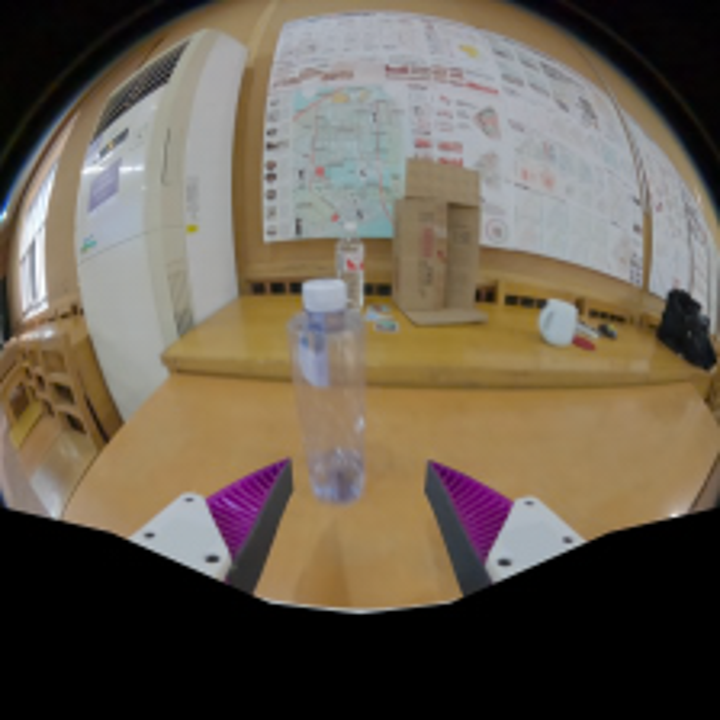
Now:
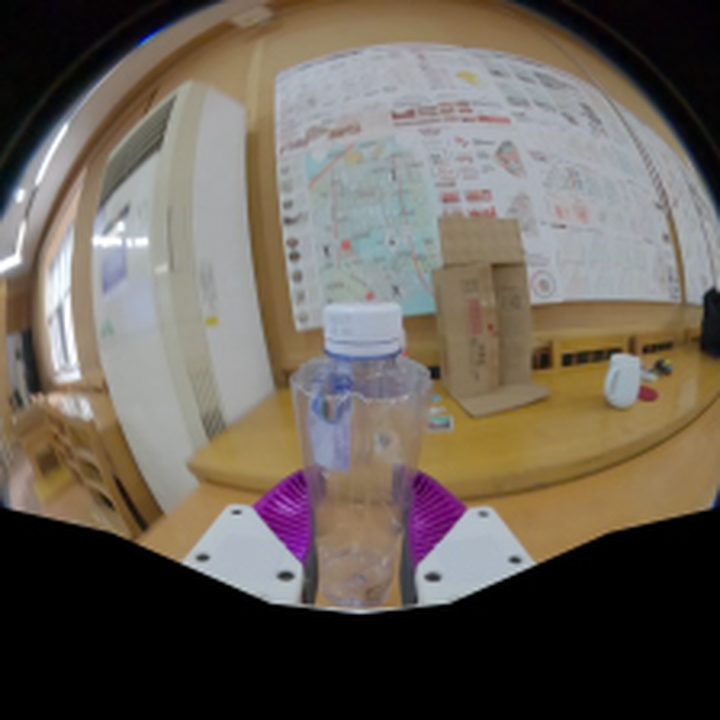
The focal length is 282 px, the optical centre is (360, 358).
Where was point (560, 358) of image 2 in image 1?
[505, 297]
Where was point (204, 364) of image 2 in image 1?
[181, 267]
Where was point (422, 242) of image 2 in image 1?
[390, 177]
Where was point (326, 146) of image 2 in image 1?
[317, 86]
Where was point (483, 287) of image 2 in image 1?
[438, 220]
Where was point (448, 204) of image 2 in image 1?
[420, 148]
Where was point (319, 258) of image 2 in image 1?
[294, 180]
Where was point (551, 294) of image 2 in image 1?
[502, 240]
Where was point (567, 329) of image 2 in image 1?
[514, 274]
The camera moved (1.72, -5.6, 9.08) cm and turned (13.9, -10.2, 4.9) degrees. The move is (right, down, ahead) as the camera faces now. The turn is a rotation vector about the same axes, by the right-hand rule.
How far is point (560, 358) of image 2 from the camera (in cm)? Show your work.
In image 1: (505, 297)
Lens distortion: too large to triangulate
Depth ~ 70.1 cm
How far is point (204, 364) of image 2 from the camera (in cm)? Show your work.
In image 1: (181, 267)
Lens distortion: too large to triangulate
Depth ~ 59.5 cm
